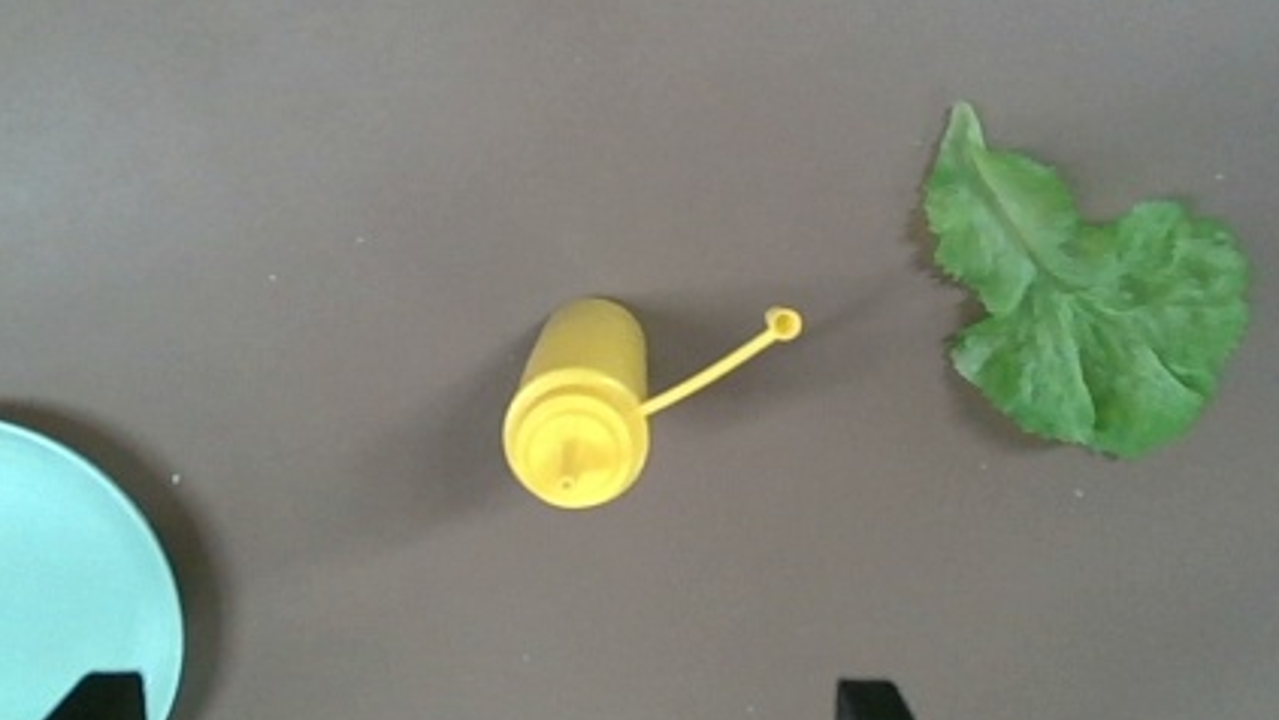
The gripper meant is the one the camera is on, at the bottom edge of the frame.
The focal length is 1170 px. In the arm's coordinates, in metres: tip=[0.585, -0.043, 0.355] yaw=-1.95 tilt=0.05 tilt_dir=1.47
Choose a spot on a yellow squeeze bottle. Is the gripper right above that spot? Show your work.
Yellow squeeze bottle: pixel (582, 412)
Where the gripper would land: (575, 373)
Offset right in the image: about 0.002 m
Offset up in the image: about -0.009 m
Image right, in the arm's axes = (cos(yaw), sin(yaw)) = (cos(-1.95), sin(-1.95)) = (-0.370, -0.929)
Image up, in the arm's axes = (-sin(yaw), cos(yaw)) = (0.929, -0.370)
Move = offset right * image right + offset up * image up = 0.002 * (-0.370, -0.929) + (-0.009) * (0.929, -0.370) = (-0.009, 0.001) m
Target = tip + move = (0.585, -0.043) + (-0.009, 0.001) = (0.576, -0.042) m
Length of the move = sqrt((-0.009)^2 + 0.001^2) = 0.009 m
Lined up (within 0.02 m)? 0.009 < 0.02, so yes
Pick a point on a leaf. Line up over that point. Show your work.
Leaf: pixel (1111, 328)
Where the gripper would land: (575, 373)
Offset right in the image: about 0.223 m
Offset up in the image: about -0.007 m, after correcting for the viewing angle (in raw pixels, the point is above the landing spot)
Image right, in the arm's axes = (cos(yaw), sin(yaw)) = (cos(-1.95), sin(-1.95)) = (-0.370, -0.929)
Image up, in the arm's axes = (-sin(yaw), cos(yaw)) = (0.929, -0.370)
Move = offset right * image right + offset up * image up = 0.223 * (-0.370, -0.929) + (-0.007) * (0.929, -0.370) = (-0.089, -0.205) m
Target = tip + move = (0.585, -0.043) + (-0.089, -0.205) = (0.496, -0.248) m
Length of the move = sqrt((-0.089)^2 + (-0.205)^2) = 0.223 m
Lined up before the move (within 0.02 m)? 0.223 >= 0.02, so no
